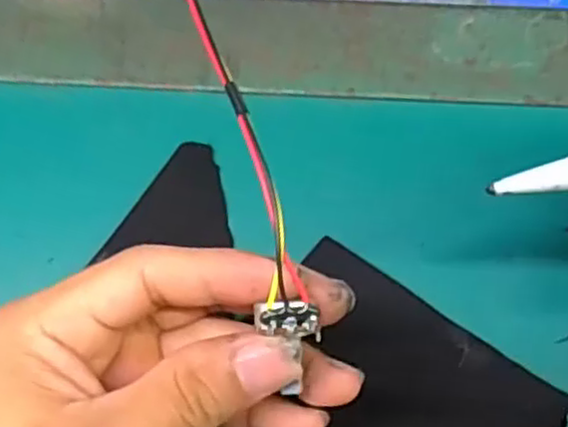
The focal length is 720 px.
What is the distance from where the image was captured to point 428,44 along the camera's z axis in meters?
0.312

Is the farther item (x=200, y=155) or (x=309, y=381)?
(x=200, y=155)

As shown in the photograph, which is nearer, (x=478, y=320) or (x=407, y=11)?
(x=478, y=320)

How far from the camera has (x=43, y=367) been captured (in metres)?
0.178

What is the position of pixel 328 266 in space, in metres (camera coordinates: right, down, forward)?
(0.017, 0.020, 0.271)

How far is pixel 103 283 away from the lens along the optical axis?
0.188 metres

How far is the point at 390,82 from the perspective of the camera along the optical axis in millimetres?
305

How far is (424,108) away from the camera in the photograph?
0.986 ft

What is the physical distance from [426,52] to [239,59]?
0.080 meters

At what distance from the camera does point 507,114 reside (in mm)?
295

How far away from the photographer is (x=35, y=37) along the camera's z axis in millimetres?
318

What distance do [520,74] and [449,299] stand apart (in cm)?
10.2

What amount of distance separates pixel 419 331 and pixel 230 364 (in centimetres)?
9.9

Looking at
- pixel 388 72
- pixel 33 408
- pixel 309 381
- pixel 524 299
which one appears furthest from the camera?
pixel 388 72

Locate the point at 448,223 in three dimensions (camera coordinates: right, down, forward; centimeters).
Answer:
(6.6, 0.4, 28.7)

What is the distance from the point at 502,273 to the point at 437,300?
0.027m

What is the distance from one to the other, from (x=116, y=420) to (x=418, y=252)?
5.96 inches

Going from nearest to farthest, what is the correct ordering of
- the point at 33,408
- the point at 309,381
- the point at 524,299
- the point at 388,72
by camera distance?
1. the point at 33,408
2. the point at 309,381
3. the point at 524,299
4. the point at 388,72

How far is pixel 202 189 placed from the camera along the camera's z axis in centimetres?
29.0

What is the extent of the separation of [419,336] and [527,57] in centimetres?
13.4

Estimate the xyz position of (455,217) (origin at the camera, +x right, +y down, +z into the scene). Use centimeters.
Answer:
(6.9, 0.2, 28.7)

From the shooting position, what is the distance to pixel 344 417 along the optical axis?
24.9 cm

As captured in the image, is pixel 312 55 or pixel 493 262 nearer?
pixel 493 262
